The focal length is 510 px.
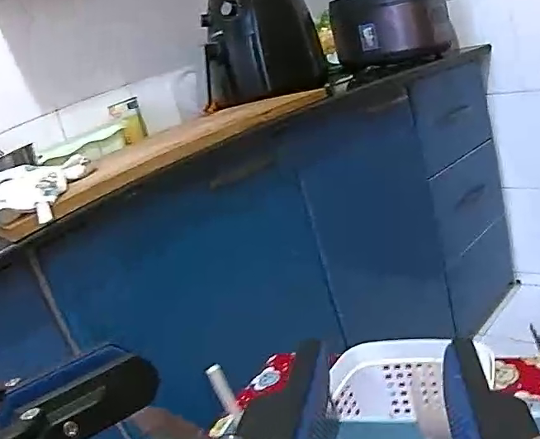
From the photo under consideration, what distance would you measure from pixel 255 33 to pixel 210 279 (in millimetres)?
542

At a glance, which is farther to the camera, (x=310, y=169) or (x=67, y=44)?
(x=67, y=44)

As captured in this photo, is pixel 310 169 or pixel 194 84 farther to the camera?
pixel 194 84

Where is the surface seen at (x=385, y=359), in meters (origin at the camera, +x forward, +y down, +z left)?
(0.415, 0.120, -0.096)

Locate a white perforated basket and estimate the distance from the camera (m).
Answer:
[390, 380], 0.418 m

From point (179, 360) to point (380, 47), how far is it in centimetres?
89.1

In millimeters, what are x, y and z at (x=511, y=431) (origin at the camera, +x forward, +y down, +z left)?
(78, 39, -42)

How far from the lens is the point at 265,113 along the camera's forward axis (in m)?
0.82

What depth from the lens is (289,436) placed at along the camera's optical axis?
0.280ft

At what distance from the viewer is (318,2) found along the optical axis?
5.247 ft

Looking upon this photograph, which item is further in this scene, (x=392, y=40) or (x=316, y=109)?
(x=392, y=40)

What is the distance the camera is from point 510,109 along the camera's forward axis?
133.0cm

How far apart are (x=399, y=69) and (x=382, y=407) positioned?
88.2 cm

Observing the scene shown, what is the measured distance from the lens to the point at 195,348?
77.6 cm

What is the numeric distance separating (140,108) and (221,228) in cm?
56.5

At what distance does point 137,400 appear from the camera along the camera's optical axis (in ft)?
0.54

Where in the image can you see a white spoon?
(436, 430)

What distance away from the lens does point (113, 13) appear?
3.828ft

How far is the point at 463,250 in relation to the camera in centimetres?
129.3
